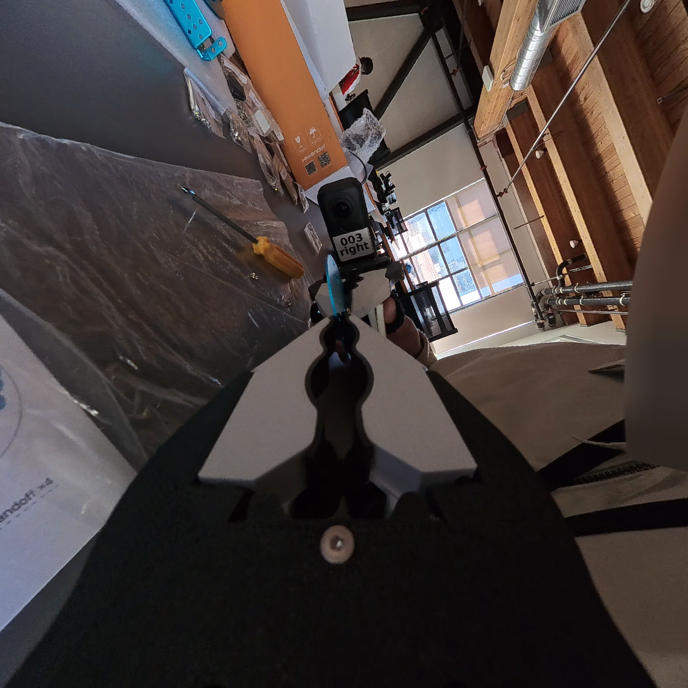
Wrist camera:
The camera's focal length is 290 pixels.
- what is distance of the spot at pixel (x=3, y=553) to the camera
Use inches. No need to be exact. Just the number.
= 3
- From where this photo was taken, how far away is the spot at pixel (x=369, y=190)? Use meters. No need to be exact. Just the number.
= 2.55
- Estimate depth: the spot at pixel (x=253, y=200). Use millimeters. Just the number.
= 296
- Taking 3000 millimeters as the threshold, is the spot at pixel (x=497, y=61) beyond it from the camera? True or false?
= True
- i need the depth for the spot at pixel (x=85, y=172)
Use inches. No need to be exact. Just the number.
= 5
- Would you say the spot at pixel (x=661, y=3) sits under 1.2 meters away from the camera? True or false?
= False
